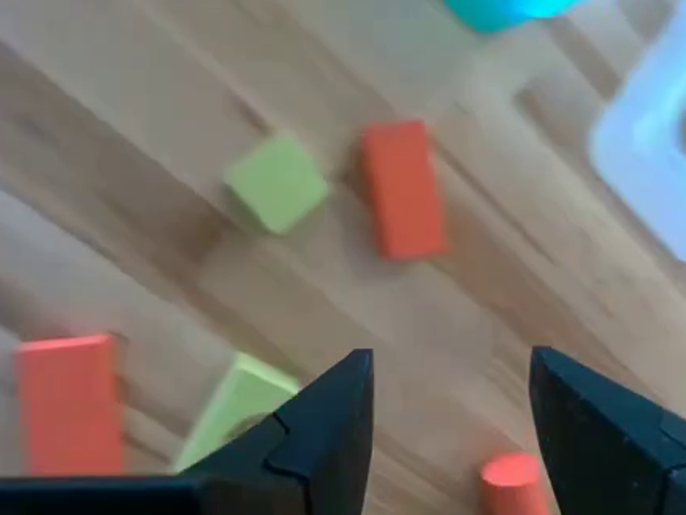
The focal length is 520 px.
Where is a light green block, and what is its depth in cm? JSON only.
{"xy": [278, 184], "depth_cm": 20.1}
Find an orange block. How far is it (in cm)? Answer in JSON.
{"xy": [67, 366], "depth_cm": 19.5}
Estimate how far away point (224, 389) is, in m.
0.23
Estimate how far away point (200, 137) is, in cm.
21.7
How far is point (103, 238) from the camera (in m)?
0.21
